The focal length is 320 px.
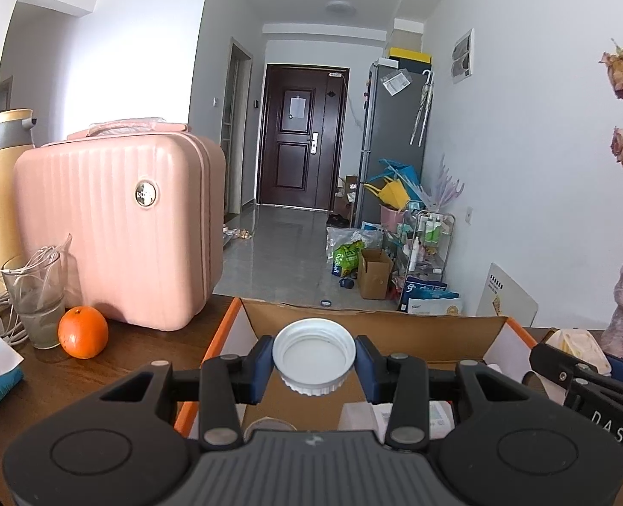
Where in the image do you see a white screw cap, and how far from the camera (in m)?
(314,356), 0.135 m

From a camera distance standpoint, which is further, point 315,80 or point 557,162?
point 315,80

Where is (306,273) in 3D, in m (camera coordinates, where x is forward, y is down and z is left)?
(2.566, 0.166, 0.040)

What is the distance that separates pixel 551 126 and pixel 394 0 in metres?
2.727

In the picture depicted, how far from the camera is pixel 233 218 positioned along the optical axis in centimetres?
385.1

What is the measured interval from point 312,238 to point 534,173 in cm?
260.4

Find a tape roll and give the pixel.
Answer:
(270,427)

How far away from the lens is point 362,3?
8.887 feet

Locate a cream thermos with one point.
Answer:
[3,185]

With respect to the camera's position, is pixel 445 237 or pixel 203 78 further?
pixel 203 78

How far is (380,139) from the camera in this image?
106.81 inches

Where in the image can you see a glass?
(39,301)

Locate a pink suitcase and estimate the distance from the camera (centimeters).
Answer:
[120, 227], 30.8 centimeters

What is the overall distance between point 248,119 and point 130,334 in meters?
3.944

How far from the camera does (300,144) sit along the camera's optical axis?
4445 mm

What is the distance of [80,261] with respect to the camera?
326mm

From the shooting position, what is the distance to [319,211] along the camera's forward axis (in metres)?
4.664

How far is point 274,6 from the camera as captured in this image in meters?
3.021

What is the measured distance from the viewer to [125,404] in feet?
0.208

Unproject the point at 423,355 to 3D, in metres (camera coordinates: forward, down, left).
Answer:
(0.356, 0.123, -0.135)

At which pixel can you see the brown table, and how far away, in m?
(116, 360), 0.302 m

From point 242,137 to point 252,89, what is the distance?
0.700 metres

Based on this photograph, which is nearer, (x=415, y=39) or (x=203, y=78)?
(x=203, y=78)
